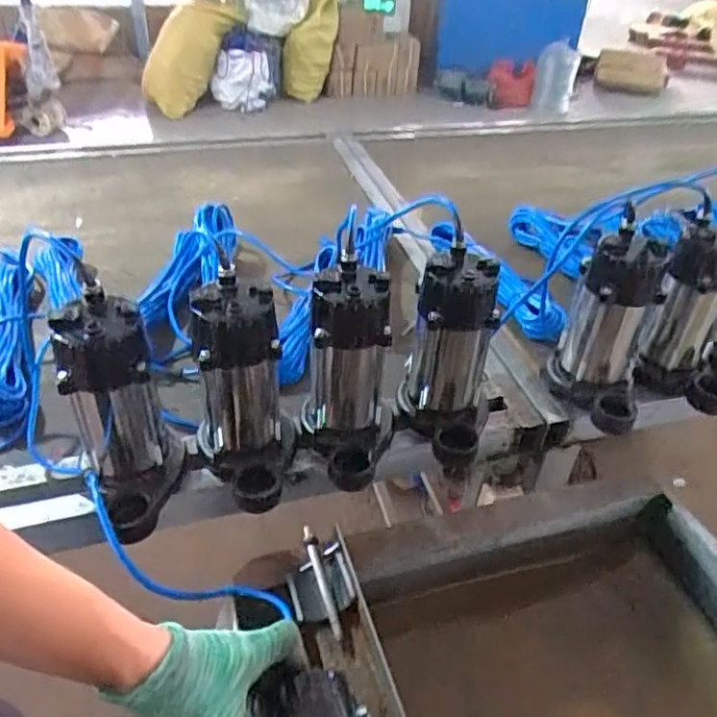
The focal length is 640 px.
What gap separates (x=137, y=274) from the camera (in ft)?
4.051

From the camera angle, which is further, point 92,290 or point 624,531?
point 624,531

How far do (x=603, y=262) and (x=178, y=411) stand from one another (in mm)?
613

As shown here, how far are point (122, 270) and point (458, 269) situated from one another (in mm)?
774

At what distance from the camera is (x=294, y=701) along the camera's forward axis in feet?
1.677

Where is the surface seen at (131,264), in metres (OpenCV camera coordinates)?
(-0.444, -0.183, 1.252)

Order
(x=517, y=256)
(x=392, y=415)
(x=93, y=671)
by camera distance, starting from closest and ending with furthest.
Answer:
1. (x=93, y=671)
2. (x=392, y=415)
3. (x=517, y=256)

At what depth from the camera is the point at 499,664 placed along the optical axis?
796 millimetres

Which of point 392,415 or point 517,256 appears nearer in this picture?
point 392,415

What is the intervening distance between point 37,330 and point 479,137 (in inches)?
55.95

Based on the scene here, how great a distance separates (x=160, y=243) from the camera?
4.132 feet

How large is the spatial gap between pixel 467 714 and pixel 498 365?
474 millimetres

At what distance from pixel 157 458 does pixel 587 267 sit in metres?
0.598

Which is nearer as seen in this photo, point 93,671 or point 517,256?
point 93,671

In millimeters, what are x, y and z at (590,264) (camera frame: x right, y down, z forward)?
(302, -122, 836)

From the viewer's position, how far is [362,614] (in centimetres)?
63.8

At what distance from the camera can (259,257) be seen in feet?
3.905

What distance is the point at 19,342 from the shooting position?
909 millimetres

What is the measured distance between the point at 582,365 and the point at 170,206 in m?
0.897

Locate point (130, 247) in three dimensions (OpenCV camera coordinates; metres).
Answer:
(-0.459, -0.223, 1.291)

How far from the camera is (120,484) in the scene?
740 mm

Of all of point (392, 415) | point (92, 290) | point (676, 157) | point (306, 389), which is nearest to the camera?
point (92, 290)

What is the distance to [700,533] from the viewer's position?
0.789 m
